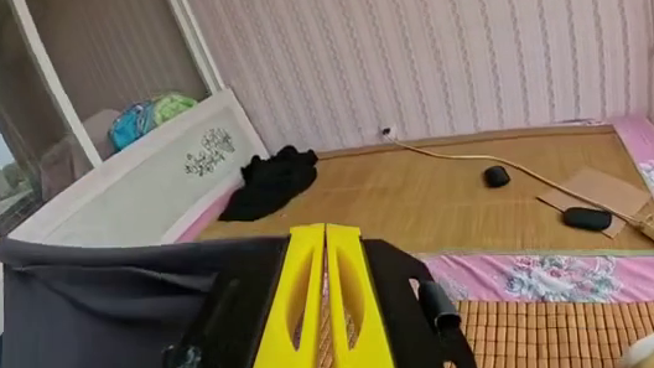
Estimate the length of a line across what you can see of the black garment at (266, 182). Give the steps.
Real span ≈ 55.9 cm
Edge pixels: (220, 220), (308, 150)
Apparent span = sqrt((308 - 220)^2 + (220 - 150)^2) = 112 px
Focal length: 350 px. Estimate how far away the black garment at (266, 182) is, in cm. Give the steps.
Depth = focal length * real span / apparent span = 350 * 55.9 / 112 = 174.7 cm
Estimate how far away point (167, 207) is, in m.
1.398
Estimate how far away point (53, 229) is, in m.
1.010
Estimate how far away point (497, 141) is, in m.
1.323
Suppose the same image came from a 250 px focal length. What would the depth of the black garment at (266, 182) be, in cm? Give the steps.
Depth = focal length * real span / apparent span = 250 * 55.9 / 112 = 124.8 cm
